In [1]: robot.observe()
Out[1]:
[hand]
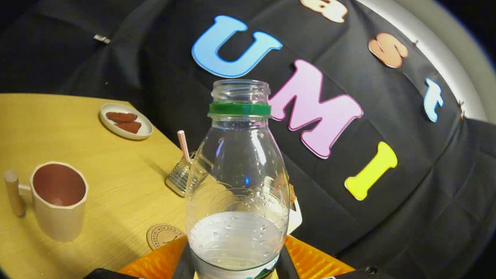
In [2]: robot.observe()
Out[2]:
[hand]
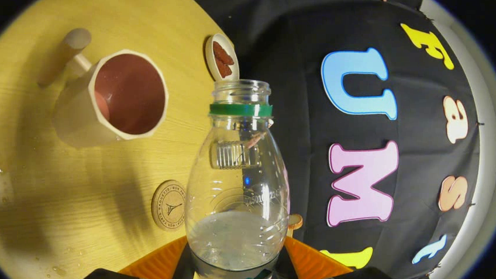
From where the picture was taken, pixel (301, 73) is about 27.0 inches away.
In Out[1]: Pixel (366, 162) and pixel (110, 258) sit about 34.0 inches from each other.
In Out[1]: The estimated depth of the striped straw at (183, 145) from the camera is 16.1 inches.
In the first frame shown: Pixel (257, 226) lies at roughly 3.4 inches from the camera.
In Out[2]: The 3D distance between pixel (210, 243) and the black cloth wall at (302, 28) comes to 36.7 inches.
